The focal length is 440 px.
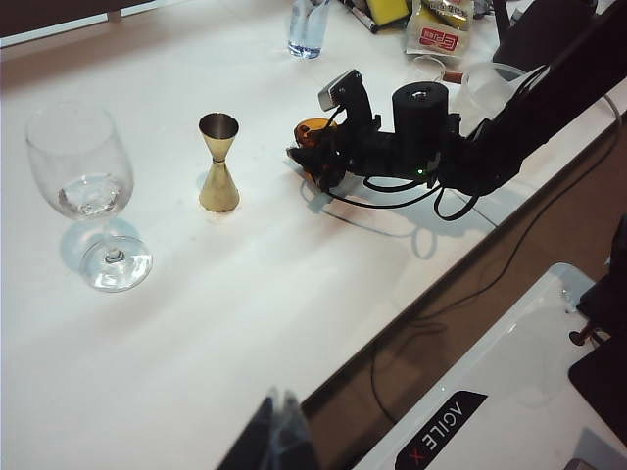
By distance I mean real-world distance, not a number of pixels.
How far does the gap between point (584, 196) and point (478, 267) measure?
675 millimetres

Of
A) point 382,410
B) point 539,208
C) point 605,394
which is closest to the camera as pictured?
point 605,394

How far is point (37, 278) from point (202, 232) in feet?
0.601

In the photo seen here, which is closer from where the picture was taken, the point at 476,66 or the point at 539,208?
the point at 476,66

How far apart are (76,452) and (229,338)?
0.556 ft

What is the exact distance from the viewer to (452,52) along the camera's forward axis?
843 mm

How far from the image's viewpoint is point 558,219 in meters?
1.724

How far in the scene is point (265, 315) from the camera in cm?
51.0

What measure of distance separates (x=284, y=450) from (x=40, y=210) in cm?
40.3

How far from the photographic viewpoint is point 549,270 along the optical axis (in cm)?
62.4

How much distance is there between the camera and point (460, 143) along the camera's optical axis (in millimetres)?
504

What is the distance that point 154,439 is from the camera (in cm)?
42.0

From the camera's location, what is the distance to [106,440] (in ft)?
1.354

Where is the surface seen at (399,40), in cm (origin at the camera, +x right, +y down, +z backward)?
(15.7, -39.7, -90.6)

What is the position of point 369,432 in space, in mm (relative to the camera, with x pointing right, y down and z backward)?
(123, 503, -1144)

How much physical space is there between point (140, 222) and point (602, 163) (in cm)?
206.0

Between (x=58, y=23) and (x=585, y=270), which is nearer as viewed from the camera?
(x=58, y=23)

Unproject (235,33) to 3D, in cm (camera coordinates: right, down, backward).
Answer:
(-15.9, -37.4, -82.5)

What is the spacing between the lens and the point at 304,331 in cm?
50.6

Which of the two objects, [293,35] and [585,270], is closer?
[293,35]

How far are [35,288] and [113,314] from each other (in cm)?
9.0

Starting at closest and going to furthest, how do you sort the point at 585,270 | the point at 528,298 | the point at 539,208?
the point at 528,298, the point at 585,270, the point at 539,208

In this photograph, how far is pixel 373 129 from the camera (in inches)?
22.87
